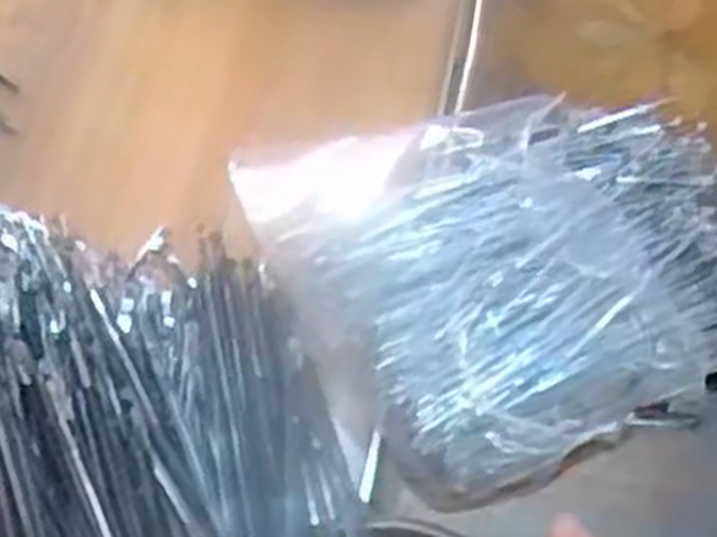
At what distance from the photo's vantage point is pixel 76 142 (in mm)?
660

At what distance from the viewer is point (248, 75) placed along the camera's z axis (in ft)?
2.25

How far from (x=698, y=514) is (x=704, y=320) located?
9.6cm

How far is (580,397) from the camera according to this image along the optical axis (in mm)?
560

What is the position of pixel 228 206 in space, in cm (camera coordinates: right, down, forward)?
(-7.3, -3.5, 64.1)

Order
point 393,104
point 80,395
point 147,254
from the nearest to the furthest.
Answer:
point 80,395 < point 147,254 < point 393,104

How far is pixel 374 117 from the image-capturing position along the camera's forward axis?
0.67 m

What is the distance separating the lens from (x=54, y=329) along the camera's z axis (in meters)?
0.50

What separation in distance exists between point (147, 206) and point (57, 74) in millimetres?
110

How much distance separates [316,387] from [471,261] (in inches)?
3.96

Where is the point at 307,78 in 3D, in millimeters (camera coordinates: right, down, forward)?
(-31, -114, 687)

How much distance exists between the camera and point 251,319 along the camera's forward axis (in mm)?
596

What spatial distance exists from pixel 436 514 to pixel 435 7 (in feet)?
1.03

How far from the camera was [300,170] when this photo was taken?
61.6 centimetres

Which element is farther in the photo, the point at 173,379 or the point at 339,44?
the point at 339,44

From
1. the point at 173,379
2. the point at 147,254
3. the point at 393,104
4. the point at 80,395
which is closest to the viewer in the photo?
the point at 80,395

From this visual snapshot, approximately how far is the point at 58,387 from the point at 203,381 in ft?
0.29

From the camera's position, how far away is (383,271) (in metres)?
0.58

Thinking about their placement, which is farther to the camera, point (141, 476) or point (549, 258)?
point (549, 258)

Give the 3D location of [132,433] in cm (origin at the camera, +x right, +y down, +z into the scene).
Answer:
(-10.0, 7.3, 50.6)

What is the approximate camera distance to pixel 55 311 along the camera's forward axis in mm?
510

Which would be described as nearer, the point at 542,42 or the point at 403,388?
the point at 403,388

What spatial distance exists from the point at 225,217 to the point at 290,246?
0.05m
